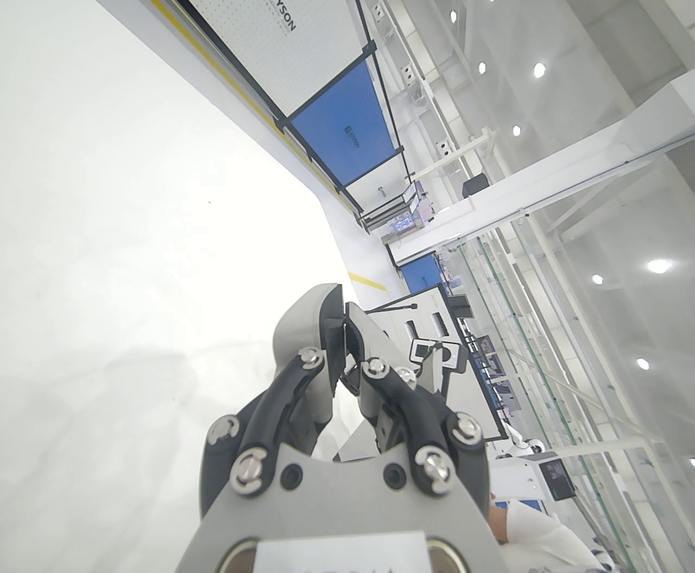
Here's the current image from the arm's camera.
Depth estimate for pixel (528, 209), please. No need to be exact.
110 inches.

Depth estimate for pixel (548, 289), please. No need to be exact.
146 inches.

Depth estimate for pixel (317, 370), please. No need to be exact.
3 inches.

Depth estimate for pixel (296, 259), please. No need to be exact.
17 inches.

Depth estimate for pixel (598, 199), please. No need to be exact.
115 inches.

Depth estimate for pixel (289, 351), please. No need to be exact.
4 inches.

